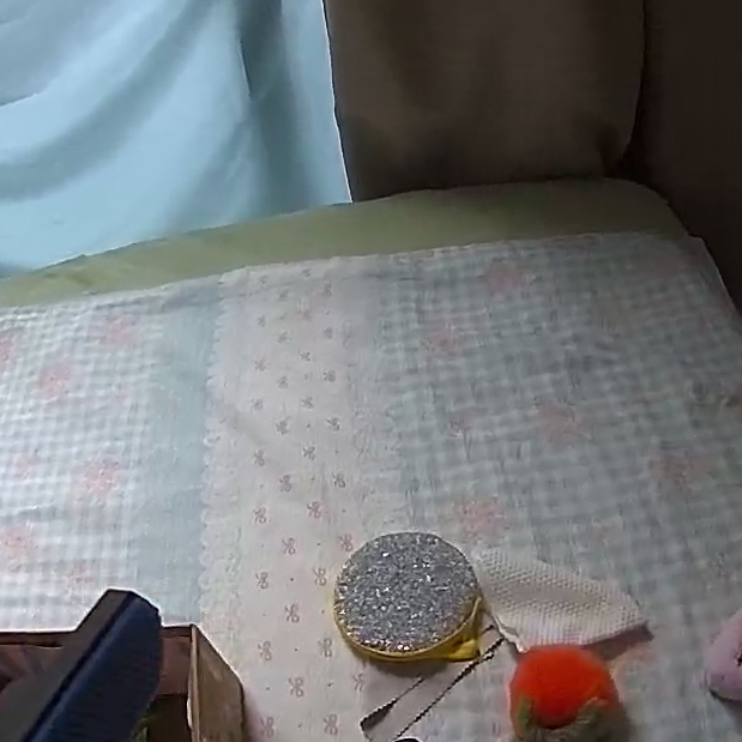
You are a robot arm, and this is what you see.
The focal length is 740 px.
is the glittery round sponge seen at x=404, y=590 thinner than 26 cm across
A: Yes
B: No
A
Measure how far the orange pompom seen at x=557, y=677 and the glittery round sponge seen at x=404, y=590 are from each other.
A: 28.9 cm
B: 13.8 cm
B
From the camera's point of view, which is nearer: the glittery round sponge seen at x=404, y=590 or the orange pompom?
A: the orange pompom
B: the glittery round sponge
A
